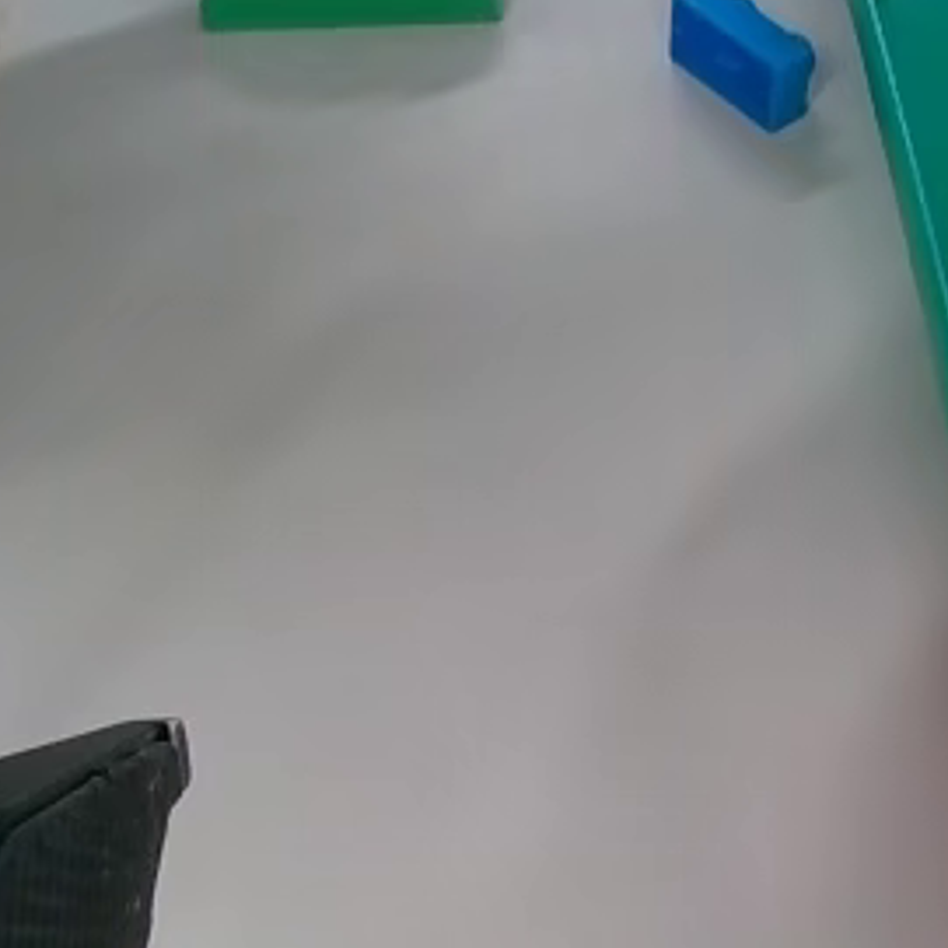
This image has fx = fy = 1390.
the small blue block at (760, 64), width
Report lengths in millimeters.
17 mm.
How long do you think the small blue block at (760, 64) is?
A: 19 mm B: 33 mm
B
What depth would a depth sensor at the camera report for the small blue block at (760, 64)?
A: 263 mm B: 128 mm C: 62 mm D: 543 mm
A
